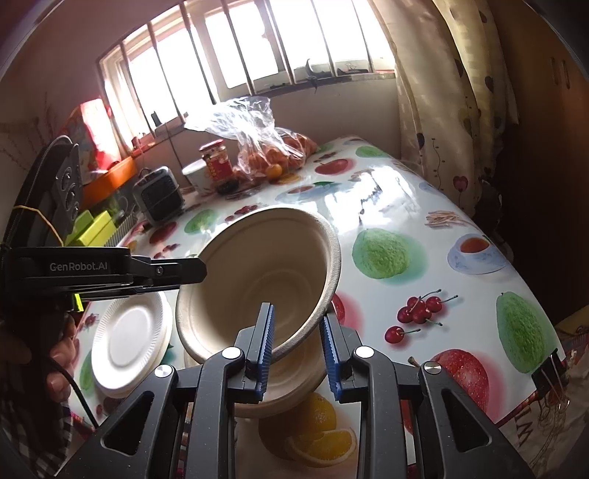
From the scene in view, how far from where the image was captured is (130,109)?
0.647 m

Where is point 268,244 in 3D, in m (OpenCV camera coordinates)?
(-0.022, -0.005, 0.190)

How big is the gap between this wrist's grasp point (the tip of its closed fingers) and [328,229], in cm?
5.6

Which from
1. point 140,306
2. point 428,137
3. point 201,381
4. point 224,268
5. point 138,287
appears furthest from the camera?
point 428,137

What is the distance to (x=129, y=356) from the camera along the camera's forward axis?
0.219m

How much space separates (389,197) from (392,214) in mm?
48

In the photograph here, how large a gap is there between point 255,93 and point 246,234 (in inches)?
26.69

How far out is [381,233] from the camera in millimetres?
289

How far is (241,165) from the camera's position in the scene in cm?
55.7

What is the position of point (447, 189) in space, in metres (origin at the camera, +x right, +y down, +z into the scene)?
(0.391, -0.157, 0.468)

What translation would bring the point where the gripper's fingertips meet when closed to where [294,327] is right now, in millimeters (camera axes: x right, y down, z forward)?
(-1, 19, 27)

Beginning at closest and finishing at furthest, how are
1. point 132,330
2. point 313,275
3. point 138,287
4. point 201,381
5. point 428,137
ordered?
point 201,381, point 138,287, point 313,275, point 132,330, point 428,137

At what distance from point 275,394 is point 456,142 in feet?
1.982

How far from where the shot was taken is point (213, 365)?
0.071 metres

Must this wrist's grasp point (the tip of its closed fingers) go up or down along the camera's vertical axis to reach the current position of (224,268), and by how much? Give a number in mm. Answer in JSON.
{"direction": "up", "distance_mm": 21}

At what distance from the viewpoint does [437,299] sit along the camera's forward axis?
19.1 centimetres

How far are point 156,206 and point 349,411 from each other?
58.2cm

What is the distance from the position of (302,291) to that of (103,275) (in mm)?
136

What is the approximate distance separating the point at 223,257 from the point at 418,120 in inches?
21.97

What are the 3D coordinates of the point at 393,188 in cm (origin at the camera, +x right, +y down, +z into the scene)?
(17.4, -10.9, 35.9)

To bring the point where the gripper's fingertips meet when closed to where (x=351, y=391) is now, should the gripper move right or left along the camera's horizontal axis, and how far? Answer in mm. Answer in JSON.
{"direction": "right", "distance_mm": 19}

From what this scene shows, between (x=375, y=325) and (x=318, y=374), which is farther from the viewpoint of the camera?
(x=375, y=325)

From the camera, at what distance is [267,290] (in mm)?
187

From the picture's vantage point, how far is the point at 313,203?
1.300 feet

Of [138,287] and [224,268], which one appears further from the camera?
[224,268]

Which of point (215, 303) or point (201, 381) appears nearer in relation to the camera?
point (201, 381)

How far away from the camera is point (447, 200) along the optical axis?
29.9 centimetres
